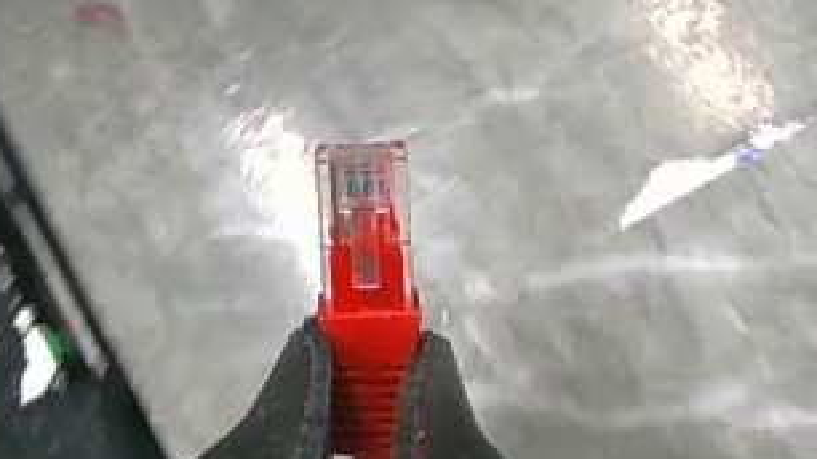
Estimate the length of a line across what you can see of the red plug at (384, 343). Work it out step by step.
True span ≈ 1.1 cm
Opposite edges: (332, 344), (418, 343)
Span in pixels = √((418 − 332)² + (344 − 343)²) = 86 px
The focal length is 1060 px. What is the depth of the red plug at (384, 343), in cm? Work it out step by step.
Depth = focal length × true span ÷ span in pixels = 1060 × 1.1 ÷ 86 = 13.6 cm
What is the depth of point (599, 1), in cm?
20.5
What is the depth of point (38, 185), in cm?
22.6
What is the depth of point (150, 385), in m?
0.218
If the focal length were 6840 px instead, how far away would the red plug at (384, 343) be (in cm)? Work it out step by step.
Depth = focal length × true span ÷ span in pixels = 6840 × 1.1 ÷ 86 = 87.5 cm
